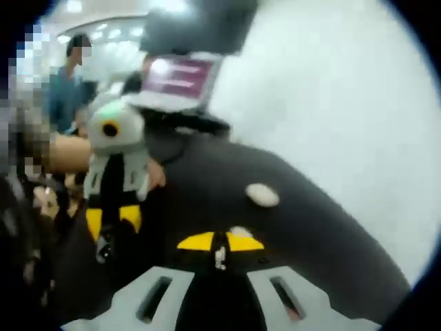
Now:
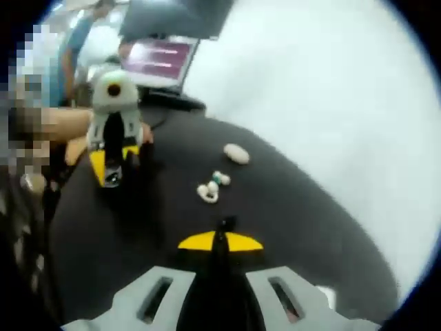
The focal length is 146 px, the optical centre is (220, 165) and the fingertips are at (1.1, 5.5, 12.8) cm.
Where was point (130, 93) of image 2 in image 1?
[131, 132]
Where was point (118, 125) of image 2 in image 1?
[120, 171]
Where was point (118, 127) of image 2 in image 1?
[119, 174]
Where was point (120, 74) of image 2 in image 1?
[116, 109]
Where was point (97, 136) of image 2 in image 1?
[95, 186]
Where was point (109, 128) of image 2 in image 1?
[108, 174]
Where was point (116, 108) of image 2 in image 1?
[117, 149]
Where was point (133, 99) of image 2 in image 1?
[135, 139]
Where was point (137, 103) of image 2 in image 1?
[142, 142]
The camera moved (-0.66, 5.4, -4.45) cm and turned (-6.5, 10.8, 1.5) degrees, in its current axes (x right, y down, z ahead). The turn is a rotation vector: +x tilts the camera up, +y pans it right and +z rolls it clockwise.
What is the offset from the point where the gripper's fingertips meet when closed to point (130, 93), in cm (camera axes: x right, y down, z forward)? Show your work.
Match in image 1: (131, 132)
Lens distortion: too large to triangulate
Depth by eye: about 16.4 cm
Right of the camera: about -13.2 cm
Down from the camera: about -10.6 cm
From the fingertips = (right, down, depth) - fingertips = (-13.2, -10.6, 16.4) - (1.1, 5.5, 12.8) = (-14.3, -16.1, 3.6) cm
Is that point where the fingertips would close? no
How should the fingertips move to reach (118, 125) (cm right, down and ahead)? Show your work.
Match in image 1: (120, 171)
Lens distortion: large, but it mostly cancels out here
Without the rotation = (120, 171) rotated by (6.5, -10.8, -1.5) degrees = (73, 157)
Shift in x = 73 - 118 = -45 px
Pixels from centre = 73 - 220 = -147 px
Depth = (focal length * move right - pixels from centre * move ahead) / shift = (146 * (-0.66) - (-147) * (-4.45)) / (-45) = (-96.36 - 654.15) / (-45) = -750.51 / (-45) = 16.7 cm
Right of the camera: about -14.7 cm
Down from the camera: about -5.9 cm
From the fingertips = (right, down, depth) - fingertips = (-14.7, -5.9, 16.7) - (1.1, 5.5, 12.8) = (-15.8, -11.4, 3.9) cm
Is that point where the fingertips would close? no
